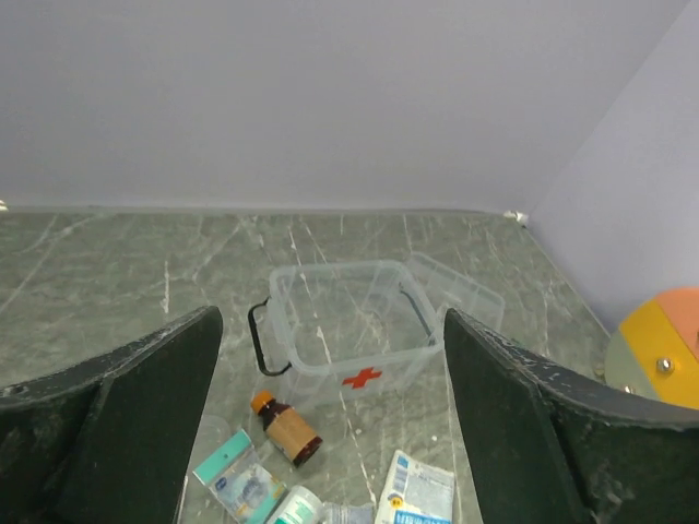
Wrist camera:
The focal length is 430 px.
Relative to the camera, the surface at (167, 103) sits at a depth of 65.1 cm.
Relative to the camera, the surface at (299, 403) sits at a depth of 56.2 cm.
Relative to the camera, the surface at (578, 259) sits at a depth of 99.3 cm.
Relative to the camera, the surface at (594, 314) sits at a depth of 95.4 cm.
Relative to the camera, the surface at (74, 178) sits at a depth of 69.9 cm.
Relative to the camera, the surface at (64, 418) sits at a depth of 6.7 cm.
Looking through the camera, the surface at (549, 432) is about 7.7 cm away.
distance from the surface at (594, 314) to the surface at (74, 178) is roughly 106.8 cm
